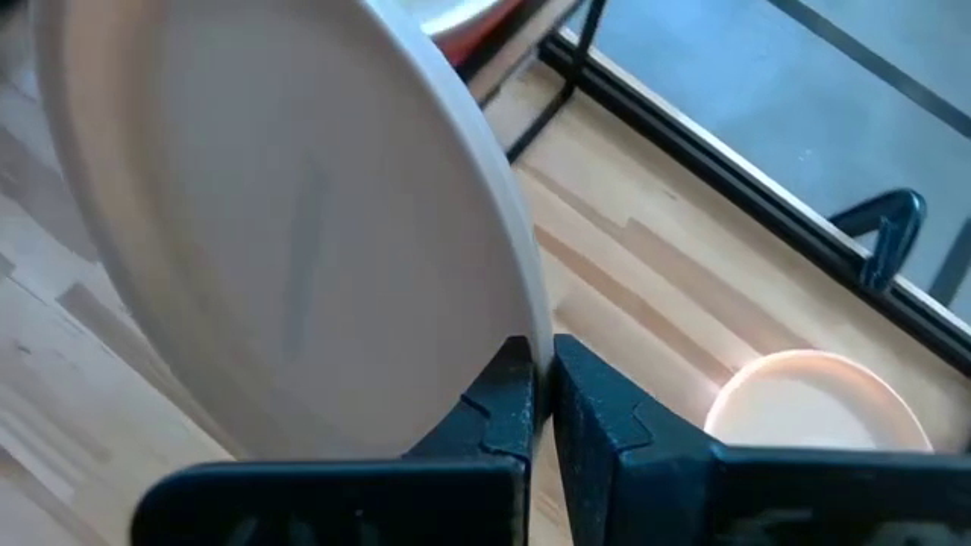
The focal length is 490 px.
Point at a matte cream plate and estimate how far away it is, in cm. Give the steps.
Location: (804, 399)
Edge pixels: (718, 395), (904, 403)
Apparent size = sqrt((904 - 718)^2 + (403 - 395)^2) = 186 px
Actual size: about 14.9 cm
Depth = focal length * actual size / apparent size = 490 * 14.9 / 186 = 39.3 cm
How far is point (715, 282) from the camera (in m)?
0.414
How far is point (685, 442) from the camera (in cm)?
6.2
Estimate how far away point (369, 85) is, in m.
0.117
